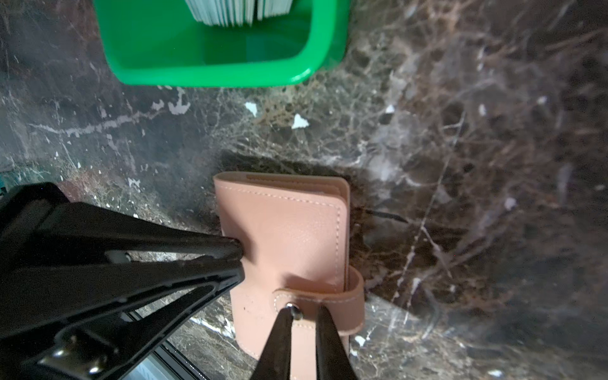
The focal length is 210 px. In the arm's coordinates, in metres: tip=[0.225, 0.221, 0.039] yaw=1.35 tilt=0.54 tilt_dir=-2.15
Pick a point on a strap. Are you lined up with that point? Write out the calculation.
Strap: at (345, 304)
Spot straight below the gripper: (302, 314)
Error right in the image ≈ 0.018 m
Error up in the image ≈ 0.008 m
Image right, in the arm's axes = (cos(yaw), sin(yaw)) = (cos(1.35), sin(1.35)) = (0.219, 0.976)
Image up, in the arm's axes = (-sin(yaw), cos(yaw)) = (-0.976, 0.219)
Move = error right × image right + error up × image up = 0.018 × (0.219, 0.976) + 0.008 × (-0.976, 0.219) = (-0.004, 0.019) m
Goal = tip + move = (0.225, 0.221) + (-0.004, 0.019) = (0.221, 0.240) m
Length of the move = √((-0.004)² + 0.019²) = 0.019 m
Lined up (within 0.02 m)? 0.019 < 0.02, so yes
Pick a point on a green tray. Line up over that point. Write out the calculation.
Green tray: at (161, 48)
Spot straight below the gripper: (302, 314)
Error right in the image ≈ -0.069 m
Error up in the image ≈ 0.107 m
Image right, in the arm's axes = (cos(yaw), sin(yaw)) = (cos(1.35), sin(1.35)) = (0.219, 0.976)
Image up, in the arm's axes = (-sin(yaw), cos(yaw)) = (-0.976, 0.219)
Move = error right × image right + error up × image up = -0.069 × (0.219, 0.976) + 0.107 × (-0.976, 0.219) = (-0.120, -0.044) m
Goal = tip + move = (0.225, 0.221) + (-0.120, -0.044) = (0.105, 0.177) m
Length of the move = √((-0.120)² + (-0.044)²) = 0.128 m
Already lined up (within 0.02 m)? 0.128 ≥ 0.02, so no
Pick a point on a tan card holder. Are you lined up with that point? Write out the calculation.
Tan card holder: at (286, 214)
Spot straight below the gripper: (302, 314)
Error right in the image ≈ -0.011 m
Error up in the image ≈ 0.041 m
Image right, in the arm's axes = (cos(yaw), sin(yaw)) = (cos(1.35), sin(1.35)) = (0.219, 0.976)
Image up, in the arm's axes = (-sin(yaw), cos(yaw)) = (-0.976, 0.219)
Move = error right × image right + error up × image up = -0.011 × (0.219, 0.976) + 0.041 × (-0.976, 0.219) = (-0.042, -0.002) m
Goal = tip + move = (0.225, 0.221) + (-0.042, -0.002) = (0.183, 0.219) m
Length of the move = √((-0.042)² + (-0.002)²) = 0.042 m
Lined up (within 0.02 m)? 0.042 ≥ 0.02, so no
